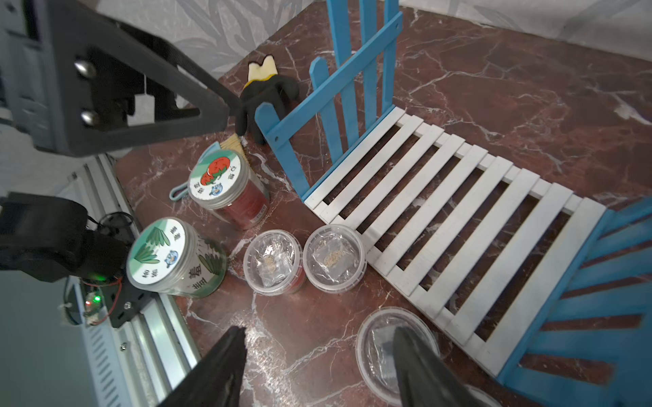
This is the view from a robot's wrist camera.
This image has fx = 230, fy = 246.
Query: how far is the jar @ (175, 262) off the gripper centerline, left or right?
Result: Approximately 16.6 centimeters to the left.
Query: Tell me whether the jaws would still fall short of the jar @ (175, 262) once pushed 8 centimeters along their axis. (yes/no)
Result: yes
